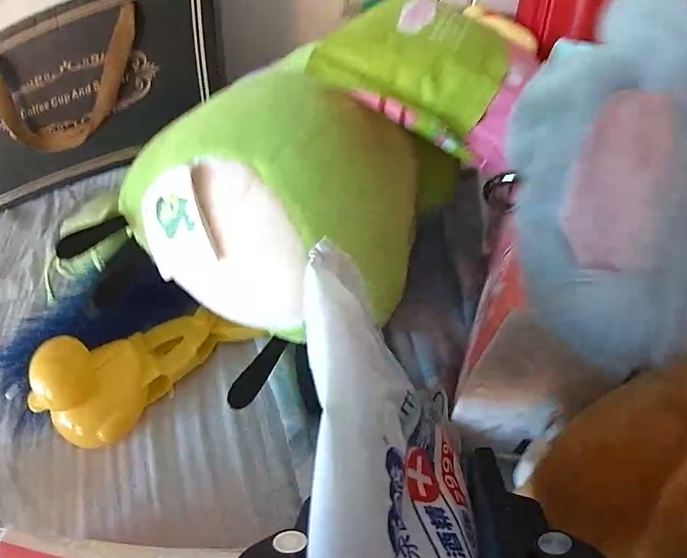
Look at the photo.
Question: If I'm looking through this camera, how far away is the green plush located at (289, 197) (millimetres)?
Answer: 139 mm

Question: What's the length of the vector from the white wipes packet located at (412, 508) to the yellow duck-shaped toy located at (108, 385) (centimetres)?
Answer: 15.8 cm

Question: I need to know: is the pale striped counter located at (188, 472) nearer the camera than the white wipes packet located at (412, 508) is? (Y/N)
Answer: N

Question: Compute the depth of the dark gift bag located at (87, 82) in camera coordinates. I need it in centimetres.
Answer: 32.2 cm

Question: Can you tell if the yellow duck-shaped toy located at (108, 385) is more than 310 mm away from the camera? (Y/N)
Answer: N

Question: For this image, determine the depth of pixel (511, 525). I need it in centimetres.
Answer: 7.7 cm

